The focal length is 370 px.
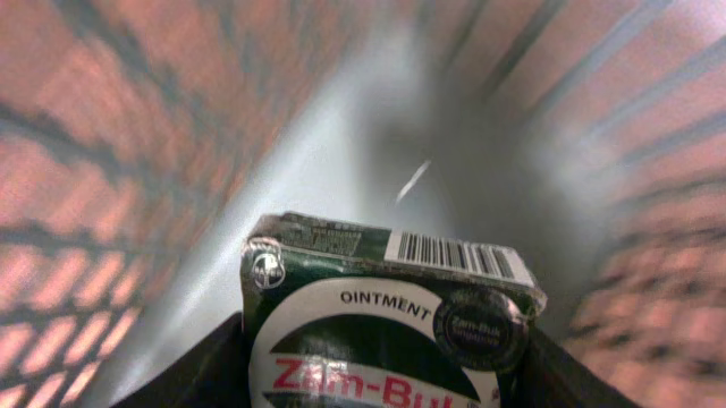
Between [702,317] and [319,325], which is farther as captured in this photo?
[702,317]

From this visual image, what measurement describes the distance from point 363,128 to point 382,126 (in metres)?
0.016

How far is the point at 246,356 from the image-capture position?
0.263 feet

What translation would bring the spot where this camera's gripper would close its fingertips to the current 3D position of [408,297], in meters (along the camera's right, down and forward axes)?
(0.010, -0.015, -0.022)

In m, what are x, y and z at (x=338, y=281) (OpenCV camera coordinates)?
(-0.005, 0.015, 0.074)

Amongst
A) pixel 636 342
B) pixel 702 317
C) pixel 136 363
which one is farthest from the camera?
pixel 136 363

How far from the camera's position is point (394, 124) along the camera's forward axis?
29.6 centimetres

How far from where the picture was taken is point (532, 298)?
0.071m

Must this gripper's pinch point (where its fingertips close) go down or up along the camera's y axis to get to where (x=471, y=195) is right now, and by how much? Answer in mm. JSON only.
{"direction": "up", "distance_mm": 41}

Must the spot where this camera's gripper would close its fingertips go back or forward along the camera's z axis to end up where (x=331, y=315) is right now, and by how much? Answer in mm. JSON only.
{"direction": "back", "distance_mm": 20}

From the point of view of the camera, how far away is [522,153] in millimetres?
291

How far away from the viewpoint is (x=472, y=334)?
0.239 ft

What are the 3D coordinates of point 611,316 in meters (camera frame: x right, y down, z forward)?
(0.147, 0.067, 0.218)

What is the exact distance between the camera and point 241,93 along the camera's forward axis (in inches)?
8.33

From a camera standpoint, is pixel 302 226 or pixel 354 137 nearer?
pixel 302 226

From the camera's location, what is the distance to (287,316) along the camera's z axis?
7.7 cm

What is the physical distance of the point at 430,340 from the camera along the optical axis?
74 mm

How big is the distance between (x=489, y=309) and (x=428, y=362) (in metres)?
0.016

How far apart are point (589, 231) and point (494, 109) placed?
119 millimetres

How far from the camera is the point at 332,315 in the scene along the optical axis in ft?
0.248

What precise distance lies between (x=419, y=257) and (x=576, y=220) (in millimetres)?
252

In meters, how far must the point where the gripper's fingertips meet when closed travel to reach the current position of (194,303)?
0.210

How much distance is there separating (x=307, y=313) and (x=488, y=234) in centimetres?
22.9

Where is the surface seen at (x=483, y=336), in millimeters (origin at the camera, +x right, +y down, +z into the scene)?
(23, 26, 73)

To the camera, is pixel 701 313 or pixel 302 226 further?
pixel 701 313

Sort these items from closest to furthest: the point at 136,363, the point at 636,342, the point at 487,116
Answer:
1. the point at 636,342
2. the point at 136,363
3. the point at 487,116

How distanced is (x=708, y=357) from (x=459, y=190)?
0.168 m
